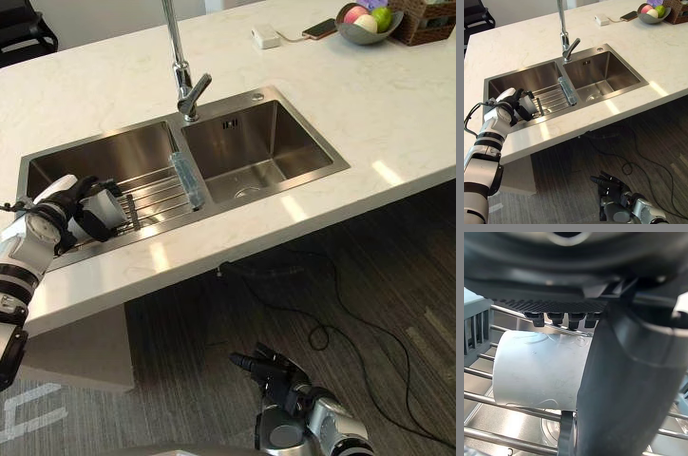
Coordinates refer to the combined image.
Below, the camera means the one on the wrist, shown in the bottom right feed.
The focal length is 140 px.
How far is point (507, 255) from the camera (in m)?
0.043
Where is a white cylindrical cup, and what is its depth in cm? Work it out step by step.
Pixel: (538, 372)
Endpoints: (536, 407), (544, 333)
Apparent span = √((544 − 536)² + (407 − 333)²) = 74 px
Actual span ≈ 5.9 cm
Depth = focal length × actual span ÷ apparent span = 140 × 5.9 ÷ 74 = 11.2 cm
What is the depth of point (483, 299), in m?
0.187
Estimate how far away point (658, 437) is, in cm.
17.7
